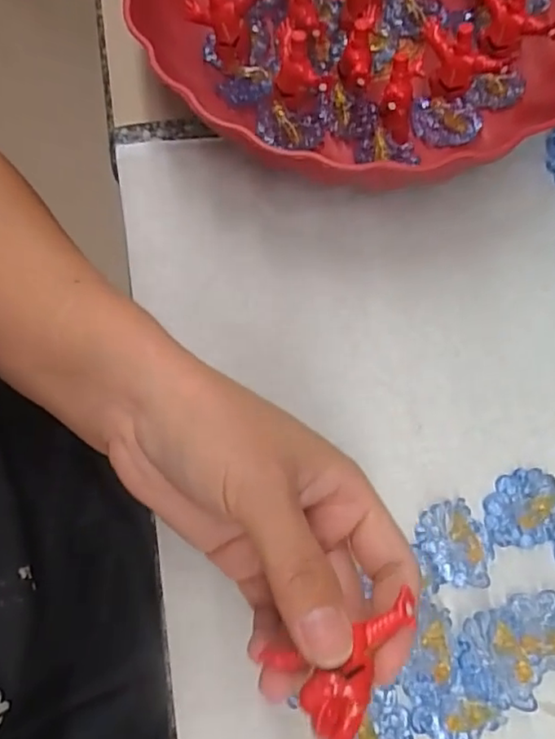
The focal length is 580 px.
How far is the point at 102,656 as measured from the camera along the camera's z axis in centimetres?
32.4

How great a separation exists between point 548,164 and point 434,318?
105mm

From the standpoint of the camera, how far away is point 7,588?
0.873ft

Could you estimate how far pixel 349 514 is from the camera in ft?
0.62

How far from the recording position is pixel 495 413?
10.50 inches

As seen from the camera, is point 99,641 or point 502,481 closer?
point 502,481

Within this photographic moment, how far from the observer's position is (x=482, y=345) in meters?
0.28

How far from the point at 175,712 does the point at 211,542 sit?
3.21 inches

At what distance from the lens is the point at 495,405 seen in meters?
0.27

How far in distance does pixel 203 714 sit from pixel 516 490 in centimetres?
16.5

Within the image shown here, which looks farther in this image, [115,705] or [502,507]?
[115,705]

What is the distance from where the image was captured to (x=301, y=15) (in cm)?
28.1

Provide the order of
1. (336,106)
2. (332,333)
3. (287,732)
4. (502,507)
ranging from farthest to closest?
(336,106)
(332,333)
(502,507)
(287,732)

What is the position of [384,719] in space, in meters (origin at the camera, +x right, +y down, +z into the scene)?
(0.043, 0.141, 0.223)

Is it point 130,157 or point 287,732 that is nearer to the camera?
point 287,732

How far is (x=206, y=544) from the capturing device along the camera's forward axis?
0.21 metres

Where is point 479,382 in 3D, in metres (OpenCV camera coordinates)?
(0.096, 0.006, 0.273)

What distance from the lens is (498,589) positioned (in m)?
0.24

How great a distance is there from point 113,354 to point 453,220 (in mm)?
188

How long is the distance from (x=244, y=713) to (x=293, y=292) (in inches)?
7.42

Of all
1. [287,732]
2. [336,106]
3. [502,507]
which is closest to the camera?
[287,732]

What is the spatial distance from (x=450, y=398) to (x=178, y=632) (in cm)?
16.1

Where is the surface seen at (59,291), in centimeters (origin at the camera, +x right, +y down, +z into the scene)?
(-8.4, -3.0, 22.6)
